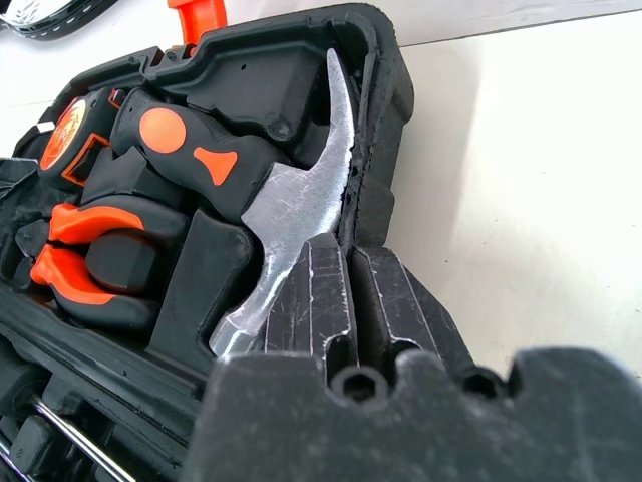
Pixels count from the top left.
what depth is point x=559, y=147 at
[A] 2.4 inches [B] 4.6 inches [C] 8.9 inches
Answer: B
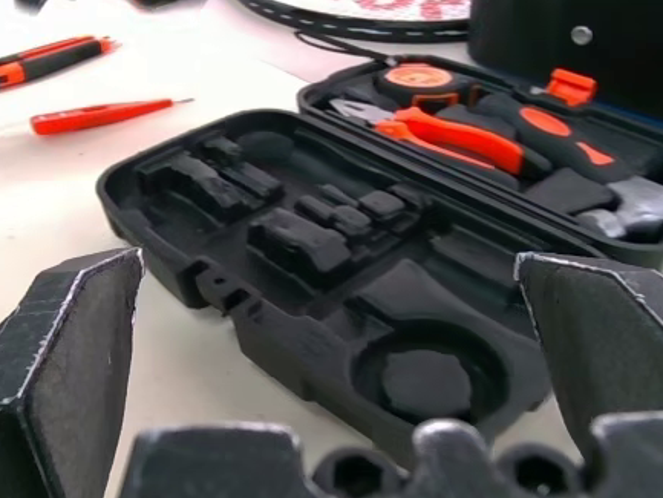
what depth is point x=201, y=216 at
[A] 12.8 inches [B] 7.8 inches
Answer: A
